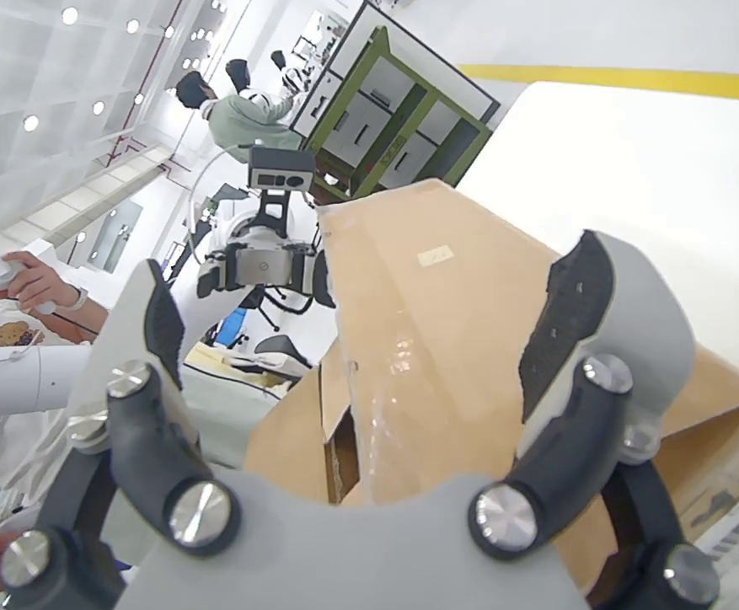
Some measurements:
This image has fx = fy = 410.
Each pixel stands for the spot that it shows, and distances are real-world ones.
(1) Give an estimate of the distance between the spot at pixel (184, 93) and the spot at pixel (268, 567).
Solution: 2.87 meters
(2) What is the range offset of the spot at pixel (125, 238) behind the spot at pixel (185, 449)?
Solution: 5.27 meters
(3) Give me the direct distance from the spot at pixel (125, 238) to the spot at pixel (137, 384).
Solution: 6.27 meters
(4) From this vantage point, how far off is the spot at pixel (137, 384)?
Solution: 0.08 meters
